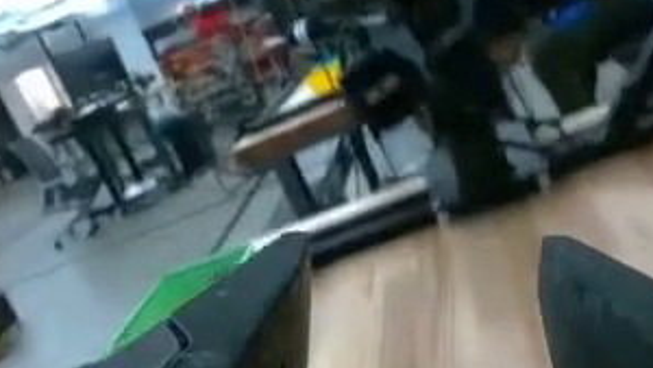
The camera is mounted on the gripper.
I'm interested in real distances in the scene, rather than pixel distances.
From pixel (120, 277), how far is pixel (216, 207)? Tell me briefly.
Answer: That's roughly 64.6 centimeters.
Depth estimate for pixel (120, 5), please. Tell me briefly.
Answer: Its depth is about 455.3 centimeters.
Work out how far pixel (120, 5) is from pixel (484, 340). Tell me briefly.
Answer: Around 450.6 centimeters, point to point.
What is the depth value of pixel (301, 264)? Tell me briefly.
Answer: I'd estimate 9.4 centimeters.
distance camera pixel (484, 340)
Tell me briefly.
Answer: It's roughly 46.1 centimeters from the lens.
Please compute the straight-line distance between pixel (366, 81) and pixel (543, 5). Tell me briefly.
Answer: I get 15.3 centimeters.
